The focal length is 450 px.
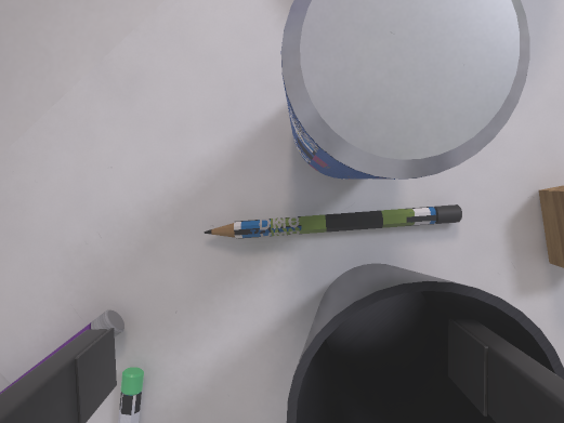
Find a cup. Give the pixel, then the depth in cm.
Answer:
(401, 382), 22.1 cm

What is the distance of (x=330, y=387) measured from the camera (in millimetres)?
199

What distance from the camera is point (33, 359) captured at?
242 millimetres

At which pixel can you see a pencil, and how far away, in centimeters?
[340,222], 22.2 centimeters

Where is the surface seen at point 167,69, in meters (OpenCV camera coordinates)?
(-0.058, -0.071, 0.228)

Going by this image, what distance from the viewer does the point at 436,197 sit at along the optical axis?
0.227 m

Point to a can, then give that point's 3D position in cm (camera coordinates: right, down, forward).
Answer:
(402,65), at (2.5, -3.0, 9.3)

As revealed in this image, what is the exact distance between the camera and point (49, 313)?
240 mm

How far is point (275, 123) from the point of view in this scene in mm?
228

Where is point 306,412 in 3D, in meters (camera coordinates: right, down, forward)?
(0.009, 0.071, 0.157)

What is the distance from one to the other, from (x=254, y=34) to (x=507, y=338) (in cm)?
17.6

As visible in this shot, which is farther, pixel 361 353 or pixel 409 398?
pixel 361 353

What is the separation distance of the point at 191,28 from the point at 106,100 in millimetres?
56

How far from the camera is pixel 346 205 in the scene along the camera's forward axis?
9.03 inches

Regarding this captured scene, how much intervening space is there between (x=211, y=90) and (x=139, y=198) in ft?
0.219

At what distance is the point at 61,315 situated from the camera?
0.786ft

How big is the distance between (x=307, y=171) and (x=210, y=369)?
0.117m

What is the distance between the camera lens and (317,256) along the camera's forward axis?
23.2 centimetres
